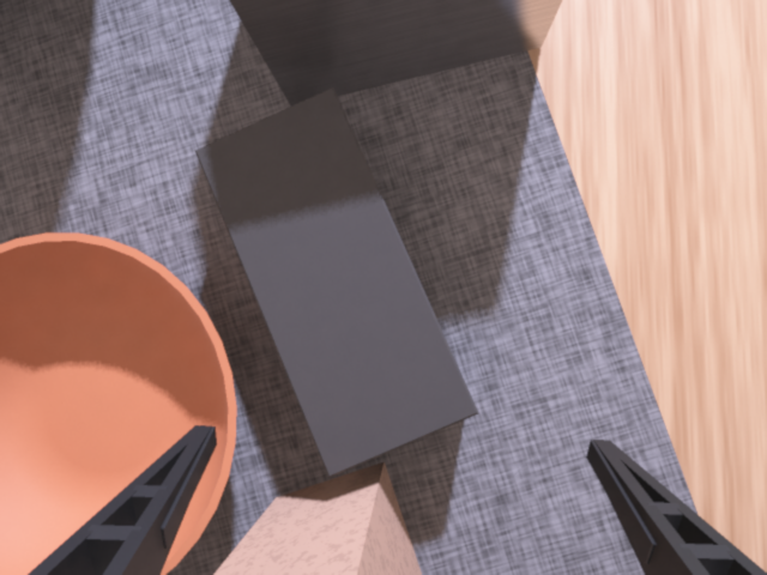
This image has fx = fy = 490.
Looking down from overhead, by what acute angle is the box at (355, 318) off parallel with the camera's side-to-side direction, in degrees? 66 degrees.
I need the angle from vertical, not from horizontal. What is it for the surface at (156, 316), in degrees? 56 degrees.
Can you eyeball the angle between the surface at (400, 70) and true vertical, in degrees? 0 degrees.
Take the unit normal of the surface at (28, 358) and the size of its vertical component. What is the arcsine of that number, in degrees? 59 degrees.
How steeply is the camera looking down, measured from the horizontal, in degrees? 84 degrees.
